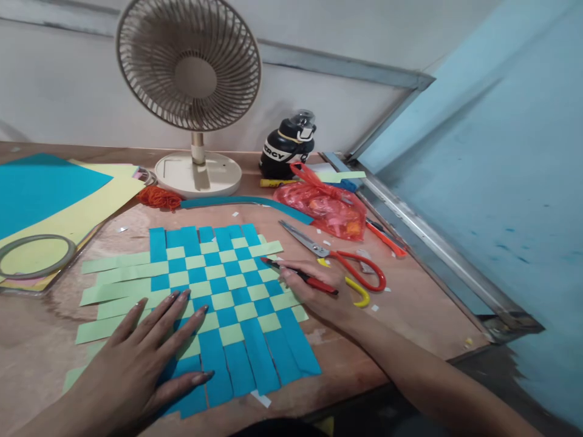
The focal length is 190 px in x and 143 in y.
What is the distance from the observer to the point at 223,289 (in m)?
0.28

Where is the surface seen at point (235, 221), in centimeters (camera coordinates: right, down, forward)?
(-11.4, 0.8, 37.3)

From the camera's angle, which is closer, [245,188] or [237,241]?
[237,241]

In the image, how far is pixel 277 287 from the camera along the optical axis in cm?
31.3

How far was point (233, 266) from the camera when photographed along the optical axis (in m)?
0.31

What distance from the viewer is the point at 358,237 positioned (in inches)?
17.42

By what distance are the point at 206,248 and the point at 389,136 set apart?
2.765ft

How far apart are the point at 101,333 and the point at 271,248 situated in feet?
0.92

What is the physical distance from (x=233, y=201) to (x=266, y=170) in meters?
0.15

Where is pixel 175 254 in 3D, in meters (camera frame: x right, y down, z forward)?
(-0.194, 0.080, 0.288)

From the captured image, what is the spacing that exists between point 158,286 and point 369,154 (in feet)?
3.06

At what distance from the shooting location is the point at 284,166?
483mm

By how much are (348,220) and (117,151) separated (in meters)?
0.60

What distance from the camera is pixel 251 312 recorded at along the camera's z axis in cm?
27.6

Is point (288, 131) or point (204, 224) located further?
point (288, 131)

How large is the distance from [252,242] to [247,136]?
393mm

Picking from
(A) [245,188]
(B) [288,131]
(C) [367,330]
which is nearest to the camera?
(C) [367,330]

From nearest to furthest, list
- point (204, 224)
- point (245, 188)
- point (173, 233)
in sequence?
point (173, 233) < point (204, 224) < point (245, 188)

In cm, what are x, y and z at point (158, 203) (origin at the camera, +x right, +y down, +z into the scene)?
(-25.0, -3.8, 31.5)

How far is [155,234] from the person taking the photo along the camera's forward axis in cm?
29.3

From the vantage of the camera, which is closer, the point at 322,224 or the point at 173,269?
the point at 173,269

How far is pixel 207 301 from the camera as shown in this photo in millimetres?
262

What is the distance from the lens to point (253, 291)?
0.30m
